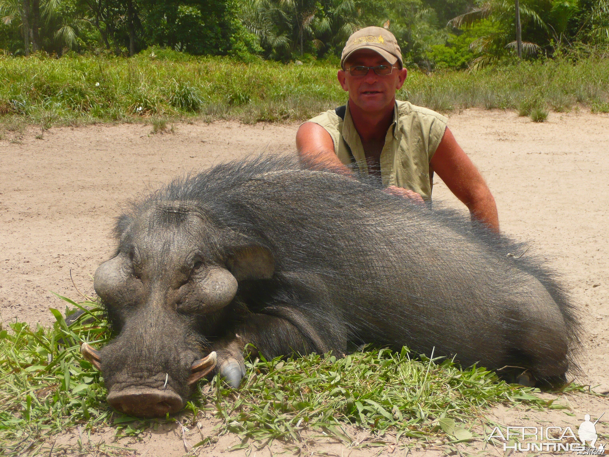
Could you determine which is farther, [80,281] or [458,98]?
[458,98]

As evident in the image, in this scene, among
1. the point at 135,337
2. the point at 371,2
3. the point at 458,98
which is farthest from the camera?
the point at 371,2

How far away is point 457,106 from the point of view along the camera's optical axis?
35.0 feet

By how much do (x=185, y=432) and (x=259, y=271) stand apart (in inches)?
30.9

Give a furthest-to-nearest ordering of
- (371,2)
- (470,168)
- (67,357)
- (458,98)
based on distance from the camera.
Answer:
(371,2), (458,98), (470,168), (67,357)

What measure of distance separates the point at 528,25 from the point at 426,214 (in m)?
22.4

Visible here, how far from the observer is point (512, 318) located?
273 centimetres

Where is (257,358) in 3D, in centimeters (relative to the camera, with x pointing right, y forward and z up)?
(-21, 241, -59)

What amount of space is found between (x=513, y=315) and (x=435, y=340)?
433 mm

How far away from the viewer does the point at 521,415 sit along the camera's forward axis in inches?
89.3

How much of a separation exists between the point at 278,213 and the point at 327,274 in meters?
0.37

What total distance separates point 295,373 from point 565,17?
22111 millimetres

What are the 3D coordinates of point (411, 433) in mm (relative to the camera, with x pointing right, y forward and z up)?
(406, 2027, -777)

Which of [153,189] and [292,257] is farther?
[153,189]

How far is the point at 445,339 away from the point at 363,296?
1.60 feet

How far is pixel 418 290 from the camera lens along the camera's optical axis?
2.66 meters

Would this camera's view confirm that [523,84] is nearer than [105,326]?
No

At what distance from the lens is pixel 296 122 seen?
9180 mm

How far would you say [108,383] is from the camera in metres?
1.97

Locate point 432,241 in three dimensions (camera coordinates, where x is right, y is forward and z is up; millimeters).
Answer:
(662, 2762, -65)

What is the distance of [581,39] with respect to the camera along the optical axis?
19422mm

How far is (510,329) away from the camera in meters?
2.76

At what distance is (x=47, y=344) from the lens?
2621 millimetres
